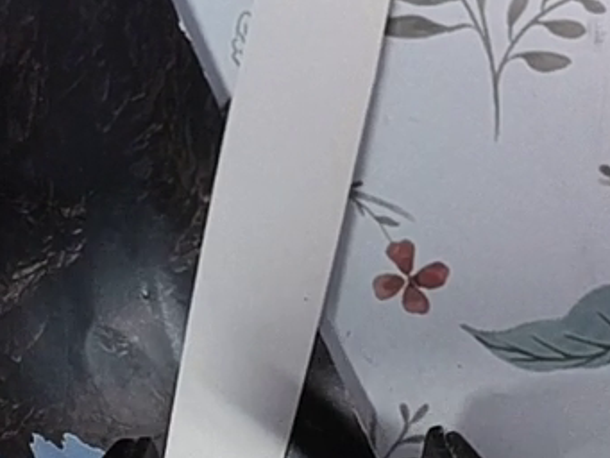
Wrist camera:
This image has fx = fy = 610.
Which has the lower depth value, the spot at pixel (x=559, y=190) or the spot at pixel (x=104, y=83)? spot at pixel (x=559, y=190)
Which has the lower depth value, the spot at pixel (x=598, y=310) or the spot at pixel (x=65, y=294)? spot at pixel (x=598, y=310)
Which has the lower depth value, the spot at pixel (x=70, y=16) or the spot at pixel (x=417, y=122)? spot at pixel (x=417, y=122)
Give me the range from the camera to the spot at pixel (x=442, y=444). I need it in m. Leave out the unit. 0.093
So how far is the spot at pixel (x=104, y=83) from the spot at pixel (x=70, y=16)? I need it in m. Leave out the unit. 0.019
